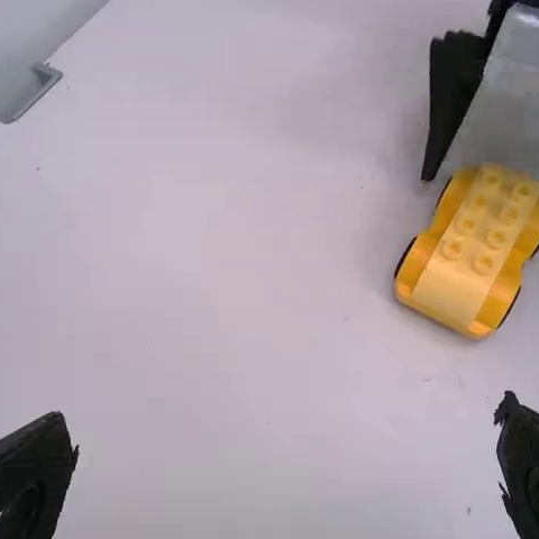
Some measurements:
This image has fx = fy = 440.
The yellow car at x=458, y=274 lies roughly 5.8 in from the fingertips.
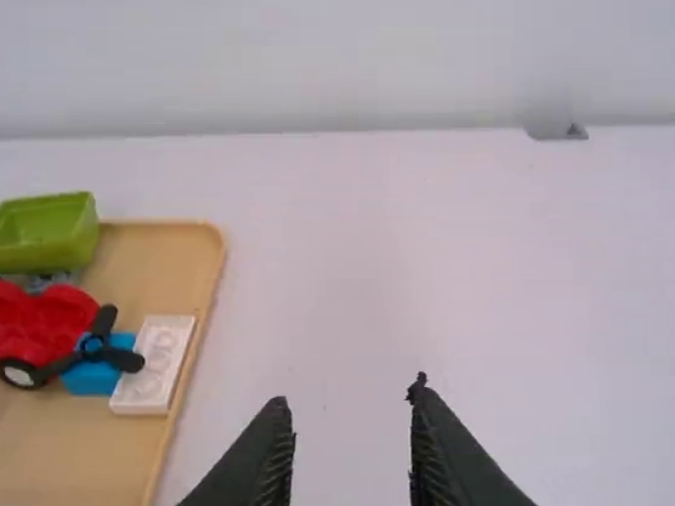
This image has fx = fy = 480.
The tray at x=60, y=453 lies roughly 9.0 in from the fingertips.
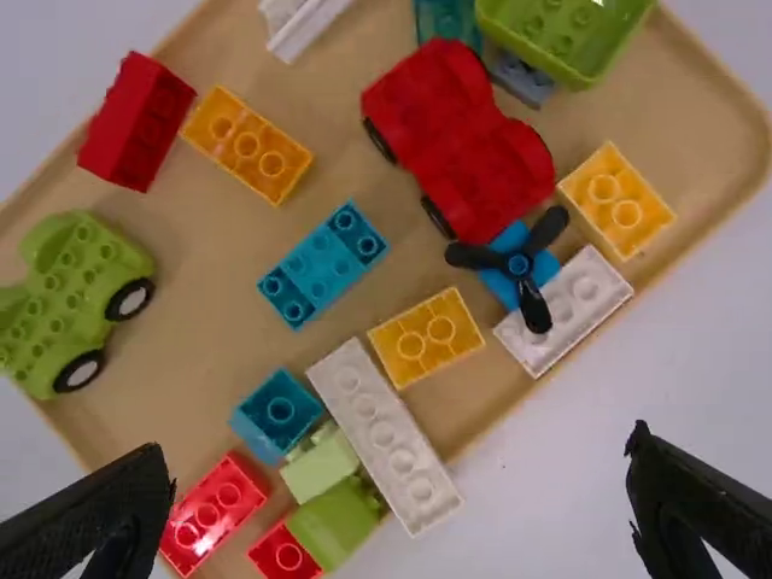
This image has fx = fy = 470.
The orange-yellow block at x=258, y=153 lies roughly 7.4 in from the fingertips.
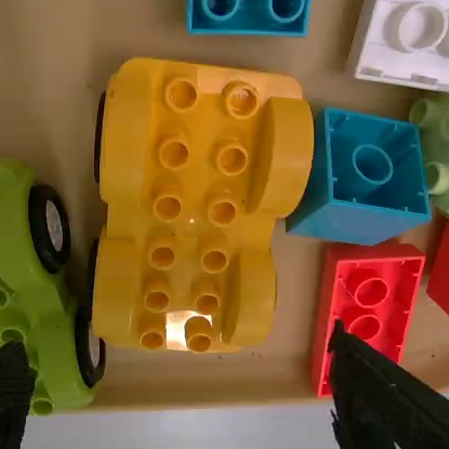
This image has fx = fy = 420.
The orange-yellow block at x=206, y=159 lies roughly 2.2 in from the fingertips.
